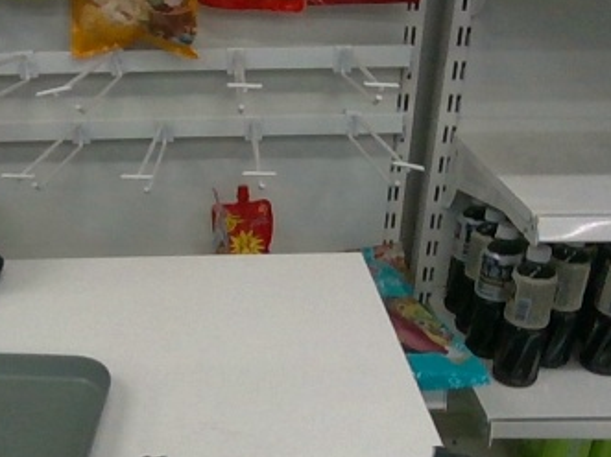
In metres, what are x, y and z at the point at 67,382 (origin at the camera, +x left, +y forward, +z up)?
(0.176, 0.522, -0.113)

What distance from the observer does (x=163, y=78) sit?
3.568 feet

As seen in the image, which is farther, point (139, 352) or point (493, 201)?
point (493, 201)

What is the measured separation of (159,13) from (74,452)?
0.697 metres

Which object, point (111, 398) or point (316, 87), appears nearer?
point (111, 398)

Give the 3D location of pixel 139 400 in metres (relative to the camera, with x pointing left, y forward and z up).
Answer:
(0.120, 0.516, -0.124)

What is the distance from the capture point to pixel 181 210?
117.8cm

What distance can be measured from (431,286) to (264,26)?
1.676 feet

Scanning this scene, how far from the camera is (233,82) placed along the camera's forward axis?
1101 millimetres

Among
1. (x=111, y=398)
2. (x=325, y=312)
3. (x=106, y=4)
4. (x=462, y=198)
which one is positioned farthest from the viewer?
(x=462, y=198)

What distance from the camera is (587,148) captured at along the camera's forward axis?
1.126 m

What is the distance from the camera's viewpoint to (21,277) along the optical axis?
67.3 centimetres

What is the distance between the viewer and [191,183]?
1162 millimetres

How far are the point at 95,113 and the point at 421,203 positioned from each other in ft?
1.746

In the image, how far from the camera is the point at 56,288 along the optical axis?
65.6cm

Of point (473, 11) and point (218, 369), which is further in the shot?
point (473, 11)

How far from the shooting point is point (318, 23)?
109.1cm

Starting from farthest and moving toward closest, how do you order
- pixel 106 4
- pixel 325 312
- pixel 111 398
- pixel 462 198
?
pixel 462 198 → pixel 106 4 → pixel 325 312 → pixel 111 398

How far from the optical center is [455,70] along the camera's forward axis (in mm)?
1151

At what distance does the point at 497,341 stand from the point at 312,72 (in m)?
0.470

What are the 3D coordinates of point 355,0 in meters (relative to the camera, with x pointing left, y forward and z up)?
(-0.063, 1.055, 0.306)

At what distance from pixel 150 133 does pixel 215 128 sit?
9.7cm

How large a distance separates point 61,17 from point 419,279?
697 millimetres
